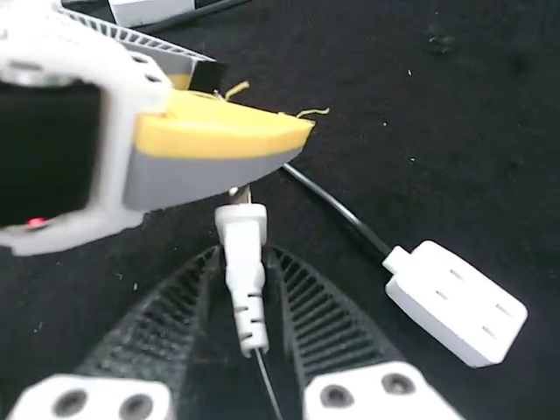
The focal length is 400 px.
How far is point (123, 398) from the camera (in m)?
0.071
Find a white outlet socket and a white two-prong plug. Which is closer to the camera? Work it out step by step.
White outlet socket: pixel (456, 301), depth ~ 15.8 cm
White two-prong plug: pixel (243, 262), depth ~ 11.5 cm
Comparison: 11.5 < 15.8
Closer to the camera: white two-prong plug
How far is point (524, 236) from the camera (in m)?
0.192
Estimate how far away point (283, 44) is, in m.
0.248
